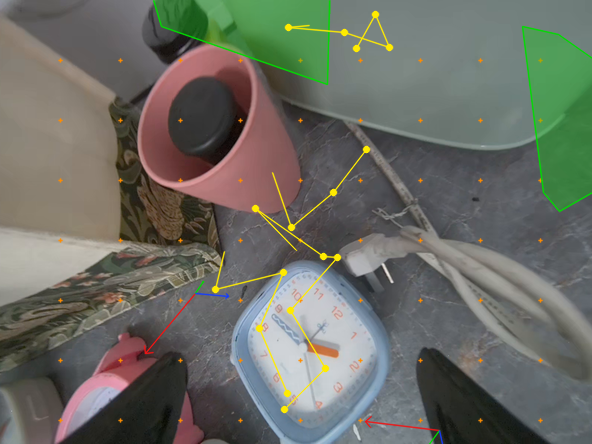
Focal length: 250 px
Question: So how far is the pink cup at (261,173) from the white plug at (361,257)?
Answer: 7.9 centimeters

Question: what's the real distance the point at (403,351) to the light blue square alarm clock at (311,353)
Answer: 6.5 centimeters

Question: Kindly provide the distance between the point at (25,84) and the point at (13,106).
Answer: 1.8 centimeters

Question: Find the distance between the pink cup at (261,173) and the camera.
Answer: 14.6 centimeters

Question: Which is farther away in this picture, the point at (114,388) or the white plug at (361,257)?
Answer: the point at (114,388)

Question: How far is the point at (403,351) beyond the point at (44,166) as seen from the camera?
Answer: 4.2 centimeters

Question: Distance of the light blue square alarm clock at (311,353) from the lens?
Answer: 16.6 centimeters

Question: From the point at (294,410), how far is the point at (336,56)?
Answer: 21.2 centimeters

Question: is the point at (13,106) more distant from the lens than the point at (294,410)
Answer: no

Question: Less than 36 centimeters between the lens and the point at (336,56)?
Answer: yes

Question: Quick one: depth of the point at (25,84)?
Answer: 13.5 centimeters

